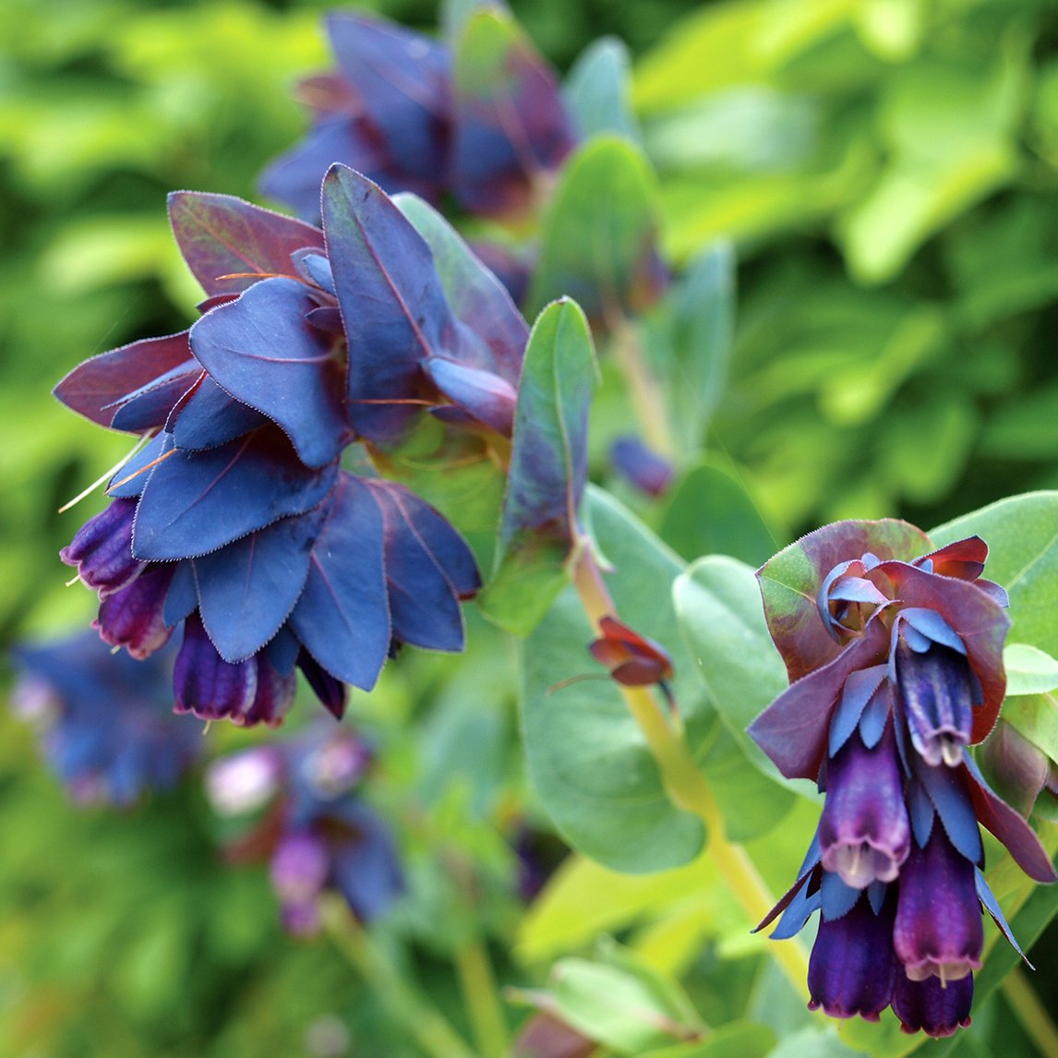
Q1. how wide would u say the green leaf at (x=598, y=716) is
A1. 31 millimetres

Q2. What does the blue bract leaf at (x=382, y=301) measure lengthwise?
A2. 38 millimetres

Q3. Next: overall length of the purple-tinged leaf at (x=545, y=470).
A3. 51 millimetres

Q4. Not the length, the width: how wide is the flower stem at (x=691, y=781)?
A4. 6 millimetres

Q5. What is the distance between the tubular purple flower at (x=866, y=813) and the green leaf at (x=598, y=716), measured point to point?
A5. 87 millimetres

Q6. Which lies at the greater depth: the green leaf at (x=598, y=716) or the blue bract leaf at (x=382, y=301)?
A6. The green leaf

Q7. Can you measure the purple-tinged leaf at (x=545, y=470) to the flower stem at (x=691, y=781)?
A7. 60 millimetres

